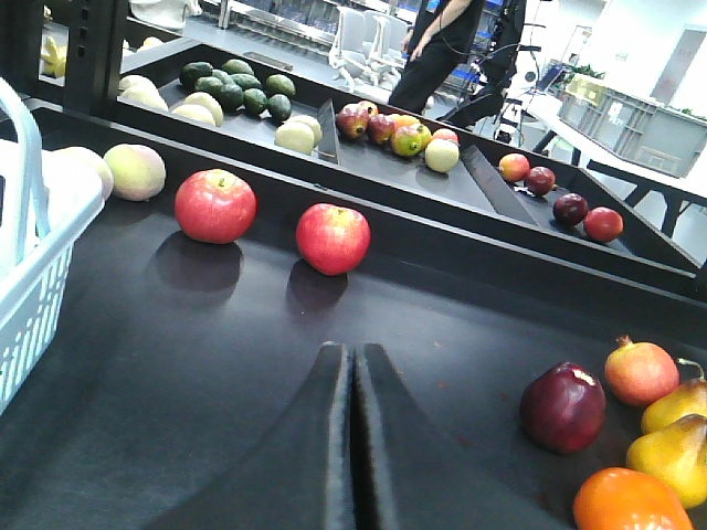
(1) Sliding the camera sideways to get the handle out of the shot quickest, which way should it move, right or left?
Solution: right
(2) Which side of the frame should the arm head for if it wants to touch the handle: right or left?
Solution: left
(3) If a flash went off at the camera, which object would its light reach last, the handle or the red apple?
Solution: the red apple
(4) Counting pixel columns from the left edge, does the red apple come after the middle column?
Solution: no
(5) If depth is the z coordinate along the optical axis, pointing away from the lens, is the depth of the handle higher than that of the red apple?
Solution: no
